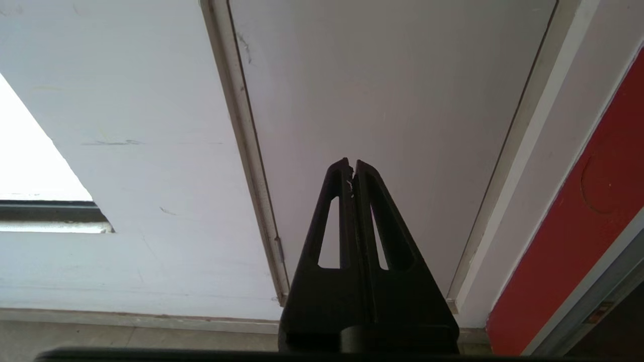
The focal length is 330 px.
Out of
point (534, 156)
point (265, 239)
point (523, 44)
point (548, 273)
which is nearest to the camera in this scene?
point (523, 44)

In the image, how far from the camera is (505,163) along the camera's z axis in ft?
2.220

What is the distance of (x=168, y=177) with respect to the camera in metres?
0.727

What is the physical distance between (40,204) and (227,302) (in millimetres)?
614

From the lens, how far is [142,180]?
74.0 centimetres

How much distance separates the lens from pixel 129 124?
0.642m

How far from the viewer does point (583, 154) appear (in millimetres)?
599

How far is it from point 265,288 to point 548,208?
77.7 cm

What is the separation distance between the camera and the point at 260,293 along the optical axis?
1.026 meters

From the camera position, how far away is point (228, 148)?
66.5 centimetres

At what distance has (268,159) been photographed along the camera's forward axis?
71.5 cm

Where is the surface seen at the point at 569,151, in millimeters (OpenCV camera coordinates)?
(459, -60, 610)

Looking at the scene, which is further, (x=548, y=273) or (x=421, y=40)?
(x=548, y=273)

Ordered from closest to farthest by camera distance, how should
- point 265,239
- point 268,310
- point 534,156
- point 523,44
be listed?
1. point 523,44
2. point 534,156
3. point 265,239
4. point 268,310

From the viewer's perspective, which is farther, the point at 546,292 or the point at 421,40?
the point at 546,292

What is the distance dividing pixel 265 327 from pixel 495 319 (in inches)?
29.27

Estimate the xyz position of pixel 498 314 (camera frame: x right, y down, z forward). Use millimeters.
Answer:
(498, 376, 933)

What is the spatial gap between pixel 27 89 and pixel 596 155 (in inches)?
40.92

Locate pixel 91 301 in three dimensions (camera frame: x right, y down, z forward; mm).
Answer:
(-832, 424, 1156)

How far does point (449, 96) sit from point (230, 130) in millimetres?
416

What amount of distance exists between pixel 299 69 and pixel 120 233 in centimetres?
67.2

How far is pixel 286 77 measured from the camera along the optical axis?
591 millimetres

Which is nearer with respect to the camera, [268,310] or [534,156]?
[534,156]
